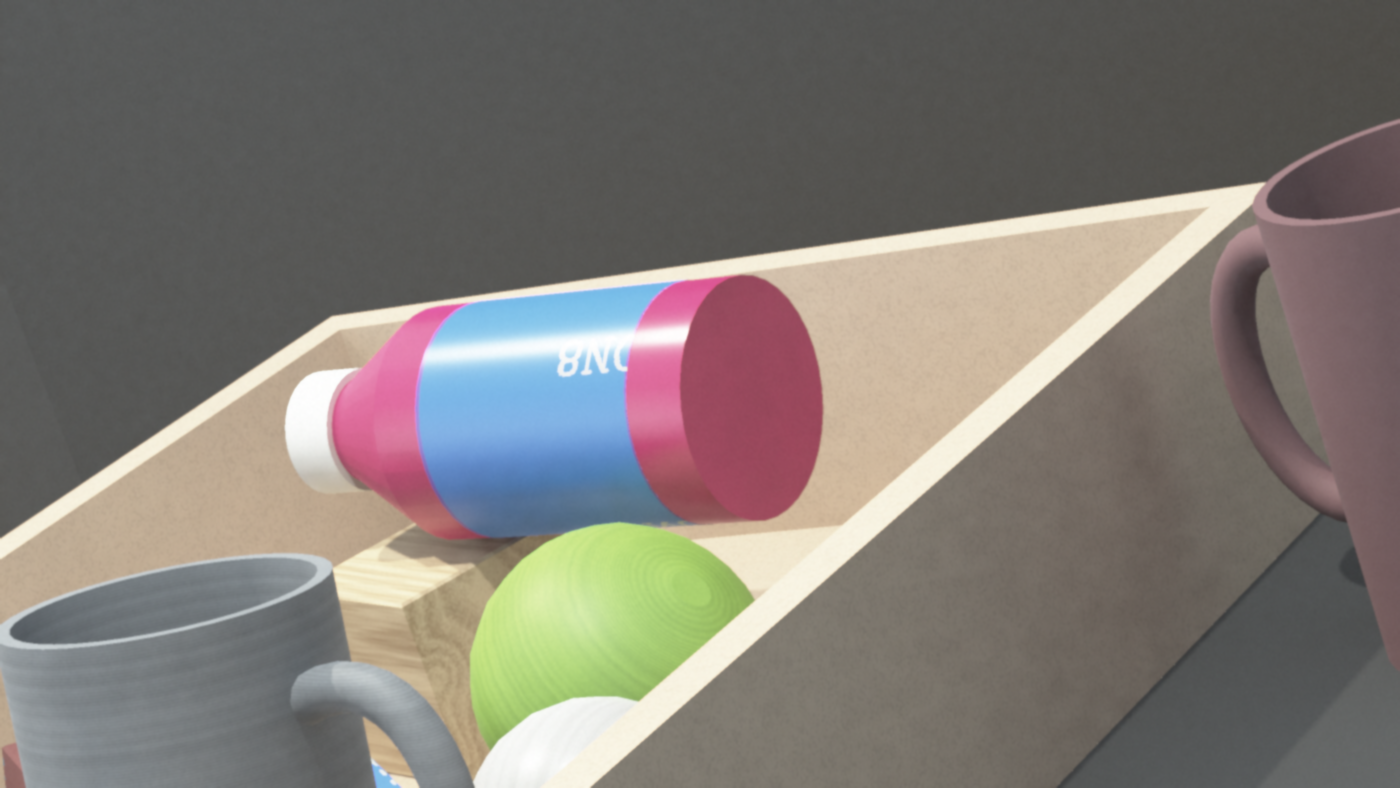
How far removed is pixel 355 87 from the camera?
61.44 inches

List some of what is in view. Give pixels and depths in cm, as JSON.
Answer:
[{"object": "mug", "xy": [1331, 341], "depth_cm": 88.9}]

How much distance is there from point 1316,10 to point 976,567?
0.51 metres

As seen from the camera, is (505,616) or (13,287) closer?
(505,616)

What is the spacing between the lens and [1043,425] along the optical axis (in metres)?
0.93

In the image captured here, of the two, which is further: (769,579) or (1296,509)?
(769,579)

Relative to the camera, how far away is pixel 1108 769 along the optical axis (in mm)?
923

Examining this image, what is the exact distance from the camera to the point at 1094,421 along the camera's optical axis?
37.40 inches

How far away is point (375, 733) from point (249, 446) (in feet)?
0.43

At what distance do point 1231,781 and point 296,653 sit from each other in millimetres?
201

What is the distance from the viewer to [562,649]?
3.058 ft

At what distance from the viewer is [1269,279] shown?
101.9 cm

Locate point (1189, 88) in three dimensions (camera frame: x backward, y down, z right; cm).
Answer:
(-140.3, -9.9, 15.9)

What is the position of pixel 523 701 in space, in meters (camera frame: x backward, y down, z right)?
(-0.936, 0.066, -0.038)

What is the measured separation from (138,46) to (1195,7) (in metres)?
0.42

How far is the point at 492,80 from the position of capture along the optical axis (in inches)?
60.28

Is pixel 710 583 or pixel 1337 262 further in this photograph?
pixel 710 583

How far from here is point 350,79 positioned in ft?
5.12
